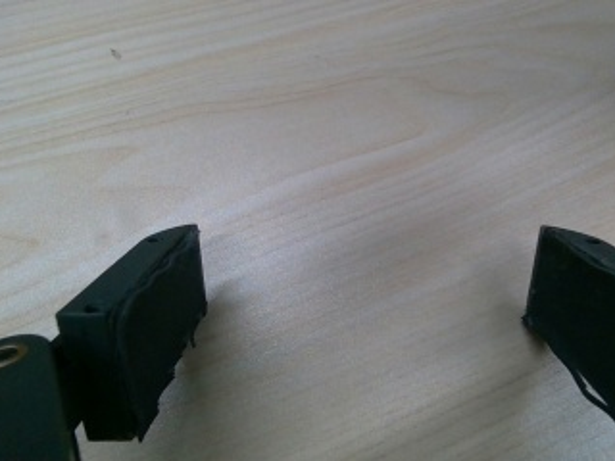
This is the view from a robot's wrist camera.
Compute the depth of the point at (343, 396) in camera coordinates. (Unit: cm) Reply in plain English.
Depth: 9.2 centimeters.

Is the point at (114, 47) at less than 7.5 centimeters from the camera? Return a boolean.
False

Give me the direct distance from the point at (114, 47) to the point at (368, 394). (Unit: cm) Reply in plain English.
approx 14.4 centimeters

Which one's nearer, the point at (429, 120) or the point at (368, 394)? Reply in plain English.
It's the point at (368, 394).

